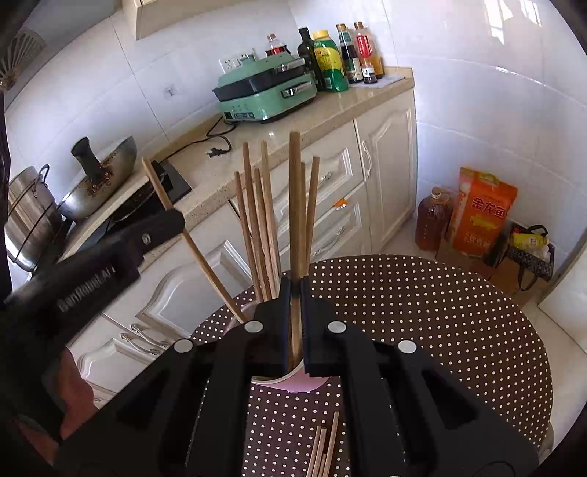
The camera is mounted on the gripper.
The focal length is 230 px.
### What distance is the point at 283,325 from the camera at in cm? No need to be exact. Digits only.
8

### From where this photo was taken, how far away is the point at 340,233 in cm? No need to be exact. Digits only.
72

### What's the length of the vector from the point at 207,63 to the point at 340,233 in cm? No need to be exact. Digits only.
87

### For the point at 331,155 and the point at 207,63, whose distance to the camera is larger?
point at 207,63

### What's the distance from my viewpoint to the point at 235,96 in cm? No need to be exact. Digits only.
58

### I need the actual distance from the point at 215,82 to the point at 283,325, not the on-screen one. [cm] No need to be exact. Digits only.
101

